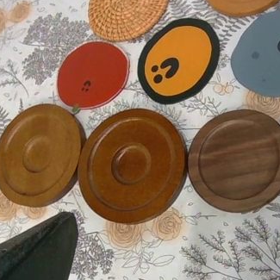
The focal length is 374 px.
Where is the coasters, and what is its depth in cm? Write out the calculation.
Position in the image: (239, 159)
Edge pixels: (240, 109), (240, 212)
Size in the image = 212 - 109 = 103 px
Physical size ≈ 9.0 cm
Distance from the camera = focal length · physical size / size in the image = 374 · 9.0 / 103 = 32.7 cm
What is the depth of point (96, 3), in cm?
41.4
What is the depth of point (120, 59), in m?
0.386
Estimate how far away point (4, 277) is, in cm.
9.2
